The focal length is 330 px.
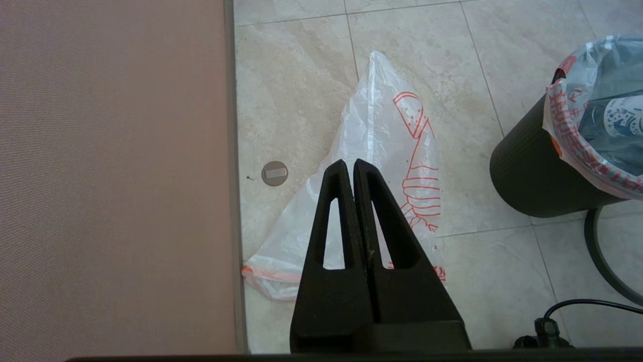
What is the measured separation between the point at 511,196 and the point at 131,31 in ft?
2.282

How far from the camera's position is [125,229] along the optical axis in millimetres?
311

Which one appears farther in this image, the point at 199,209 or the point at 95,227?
the point at 199,209

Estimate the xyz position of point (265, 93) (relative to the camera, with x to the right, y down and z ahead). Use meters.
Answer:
(-0.135, -0.219, 0.803)

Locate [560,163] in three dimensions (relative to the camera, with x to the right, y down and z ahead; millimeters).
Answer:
(349, -29, 475)

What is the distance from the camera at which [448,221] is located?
682mm

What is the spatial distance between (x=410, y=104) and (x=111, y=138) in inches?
17.65

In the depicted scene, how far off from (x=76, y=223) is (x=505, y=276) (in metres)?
0.695

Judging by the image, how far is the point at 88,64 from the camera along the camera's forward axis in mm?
288

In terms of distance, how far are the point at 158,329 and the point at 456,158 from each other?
2.135 feet

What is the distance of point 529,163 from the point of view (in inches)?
21.83

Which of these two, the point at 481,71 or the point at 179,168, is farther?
the point at 481,71

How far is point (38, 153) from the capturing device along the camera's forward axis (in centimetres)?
23.3

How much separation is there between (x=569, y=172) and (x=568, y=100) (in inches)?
4.18

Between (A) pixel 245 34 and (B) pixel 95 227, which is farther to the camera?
(A) pixel 245 34

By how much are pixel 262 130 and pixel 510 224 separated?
1.882 ft

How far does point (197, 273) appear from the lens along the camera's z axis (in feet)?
1.493

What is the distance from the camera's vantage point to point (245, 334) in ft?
2.027

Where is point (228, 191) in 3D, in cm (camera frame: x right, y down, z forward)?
(-17.7, 1.5, 63.2)

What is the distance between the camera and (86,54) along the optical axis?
11.25 inches

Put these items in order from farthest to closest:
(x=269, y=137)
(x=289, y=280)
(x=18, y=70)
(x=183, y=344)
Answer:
(x=269, y=137) → (x=289, y=280) → (x=183, y=344) → (x=18, y=70)

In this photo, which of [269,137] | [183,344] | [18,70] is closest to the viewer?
[18,70]

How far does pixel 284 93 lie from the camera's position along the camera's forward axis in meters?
0.804
